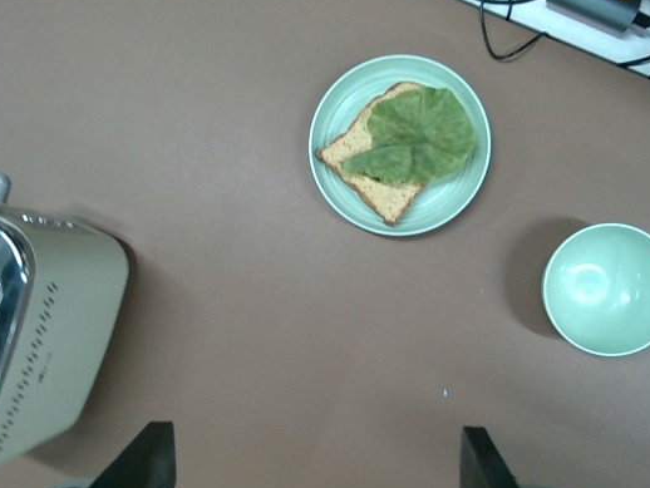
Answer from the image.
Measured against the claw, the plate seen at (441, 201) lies right.
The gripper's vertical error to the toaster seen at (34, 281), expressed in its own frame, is 2.9 cm up.
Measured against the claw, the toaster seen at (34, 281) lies left.
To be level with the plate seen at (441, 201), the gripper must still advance 39.3 cm.
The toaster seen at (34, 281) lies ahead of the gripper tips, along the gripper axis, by 25.1 cm.
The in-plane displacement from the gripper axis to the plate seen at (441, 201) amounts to 11.3 cm right and 10.4 cm up.
